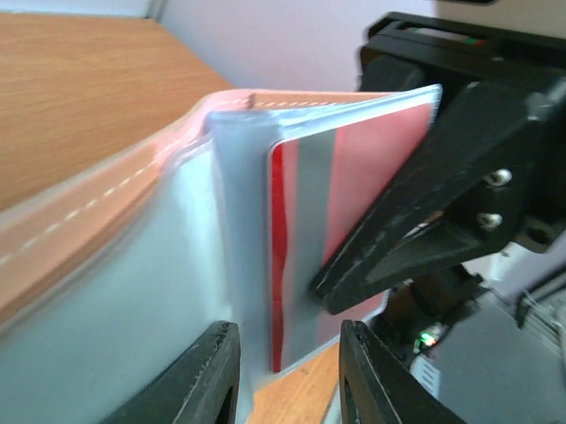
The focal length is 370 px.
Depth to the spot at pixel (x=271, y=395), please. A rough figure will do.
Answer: 37 cm
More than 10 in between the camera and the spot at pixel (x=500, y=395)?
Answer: yes
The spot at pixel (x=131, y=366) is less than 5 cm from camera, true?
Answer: no
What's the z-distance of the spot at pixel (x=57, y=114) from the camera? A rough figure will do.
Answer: 47 cm
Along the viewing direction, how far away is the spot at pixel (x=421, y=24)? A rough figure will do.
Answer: 13 cm
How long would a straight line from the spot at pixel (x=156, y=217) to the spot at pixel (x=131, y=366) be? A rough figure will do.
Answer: 3 cm
